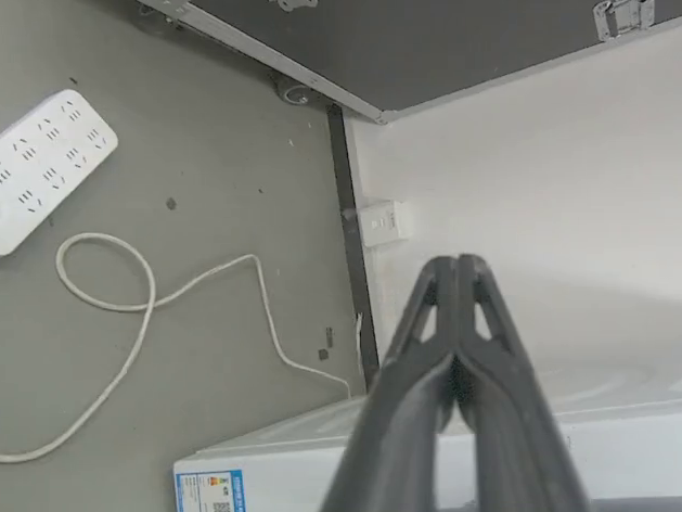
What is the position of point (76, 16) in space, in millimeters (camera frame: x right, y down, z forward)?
(-371, -341, 824)

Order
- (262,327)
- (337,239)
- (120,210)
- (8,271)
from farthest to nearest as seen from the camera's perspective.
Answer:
(337,239) → (262,327) → (120,210) → (8,271)

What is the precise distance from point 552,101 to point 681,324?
1.804 ft

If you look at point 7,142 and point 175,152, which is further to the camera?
point 175,152

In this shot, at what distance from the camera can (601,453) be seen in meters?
0.484

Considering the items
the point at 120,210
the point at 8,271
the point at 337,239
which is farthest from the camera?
the point at 337,239

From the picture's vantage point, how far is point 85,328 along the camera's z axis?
73.6cm

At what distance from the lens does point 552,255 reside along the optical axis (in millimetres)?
1052

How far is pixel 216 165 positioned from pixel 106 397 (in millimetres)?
428

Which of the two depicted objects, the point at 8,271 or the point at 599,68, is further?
the point at 599,68

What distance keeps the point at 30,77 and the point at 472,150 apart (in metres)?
0.816

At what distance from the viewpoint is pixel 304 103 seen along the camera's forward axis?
125.9cm

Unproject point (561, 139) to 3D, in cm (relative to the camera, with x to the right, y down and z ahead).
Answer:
(47.2, -25.4, 107.4)

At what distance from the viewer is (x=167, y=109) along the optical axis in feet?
3.040

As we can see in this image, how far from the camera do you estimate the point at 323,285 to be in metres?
1.169

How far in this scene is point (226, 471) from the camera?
725 millimetres

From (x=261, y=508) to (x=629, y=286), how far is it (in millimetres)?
753

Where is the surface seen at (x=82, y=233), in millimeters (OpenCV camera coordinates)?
(-325, -29, 759)

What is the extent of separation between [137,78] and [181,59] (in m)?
0.113

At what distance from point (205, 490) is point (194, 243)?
1.219 ft

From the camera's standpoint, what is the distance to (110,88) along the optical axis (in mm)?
844

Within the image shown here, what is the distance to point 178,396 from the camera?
818 millimetres

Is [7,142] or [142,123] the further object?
[142,123]
